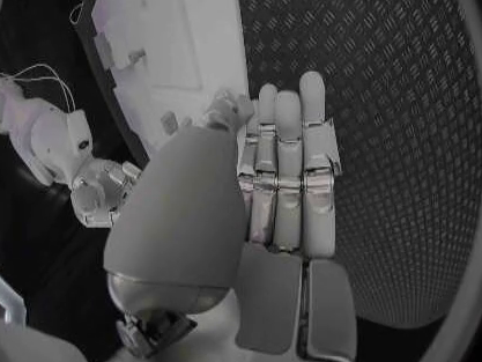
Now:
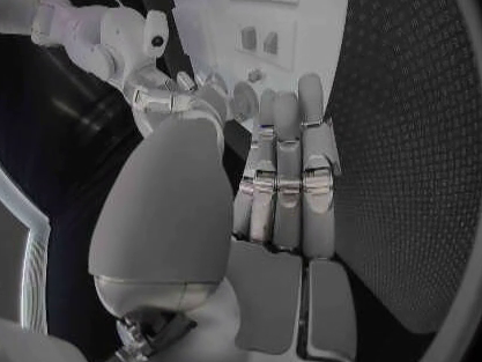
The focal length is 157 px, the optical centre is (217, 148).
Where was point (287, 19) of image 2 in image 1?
[195, 103]
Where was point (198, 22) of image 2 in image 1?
[134, 105]
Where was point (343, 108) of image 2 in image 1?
hidden
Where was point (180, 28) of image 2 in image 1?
[124, 109]
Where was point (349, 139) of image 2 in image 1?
hidden
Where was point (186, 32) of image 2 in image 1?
[128, 113]
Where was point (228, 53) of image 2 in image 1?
[161, 135]
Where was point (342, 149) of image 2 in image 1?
hidden
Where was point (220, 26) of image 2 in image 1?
[149, 110]
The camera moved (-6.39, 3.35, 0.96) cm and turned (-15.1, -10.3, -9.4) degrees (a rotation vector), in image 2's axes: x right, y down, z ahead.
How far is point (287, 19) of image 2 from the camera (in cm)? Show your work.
In image 1: (195, 103)
Lens distortion: too large to triangulate
Depth by eye ≈ 14.6 cm
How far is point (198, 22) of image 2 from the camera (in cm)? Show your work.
In image 1: (134, 105)
Lens distortion: too large to triangulate
Depth by eye ≈ 29.3 cm
